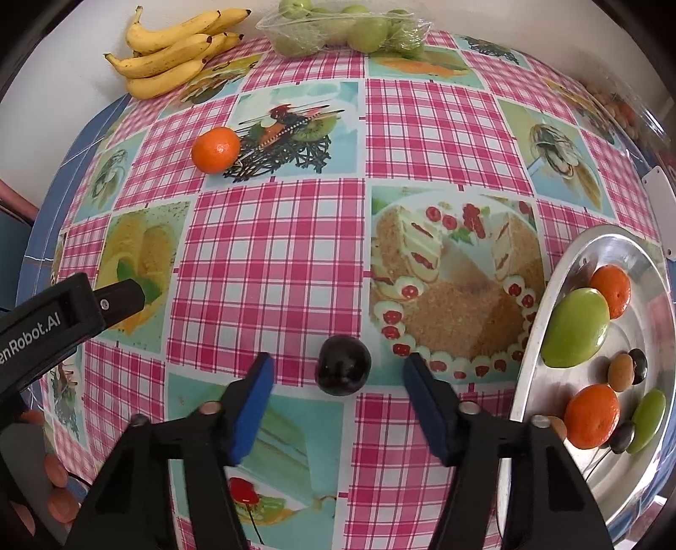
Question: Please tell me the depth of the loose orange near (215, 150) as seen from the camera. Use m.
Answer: Around 0.142 m

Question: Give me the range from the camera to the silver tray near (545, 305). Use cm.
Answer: Around 9.0 cm

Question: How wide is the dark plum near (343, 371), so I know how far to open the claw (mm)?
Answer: Around 24 mm

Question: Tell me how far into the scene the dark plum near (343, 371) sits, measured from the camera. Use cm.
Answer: Around 10.6 cm

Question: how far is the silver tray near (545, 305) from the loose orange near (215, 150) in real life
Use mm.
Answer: Around 210 mm

